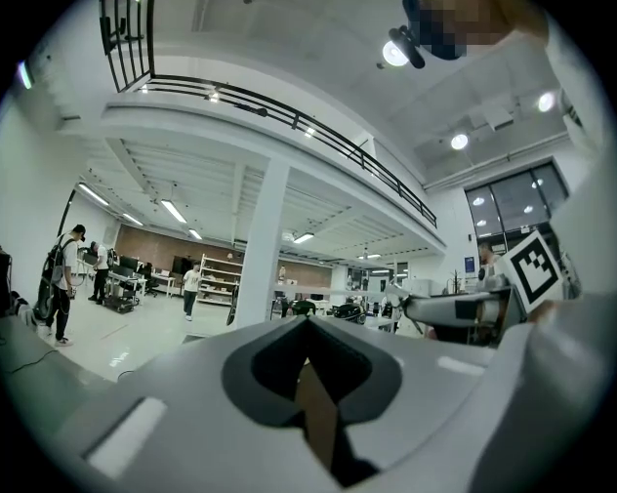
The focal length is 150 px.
Q1. Camera distance of the spot at pixel column 207, row 266?
Options: 4.6 metres | 2.1 metres
A1. 4.6 metres

Q2. Which one is less deep in the scene, the spot at pixel column 349, row 143 or the spot at pixel column 431, row 175?
Options: the spot at pixel column 349, row 143 | the spot at pixel column 431, row 175
A2. the spot at pixel column 349, row 143

Q3. Range to the spot at pixel column 220, row 273?
Options: 3.4 metres | 4.8 metres | 6.8 metres
A3. 4.8 metres

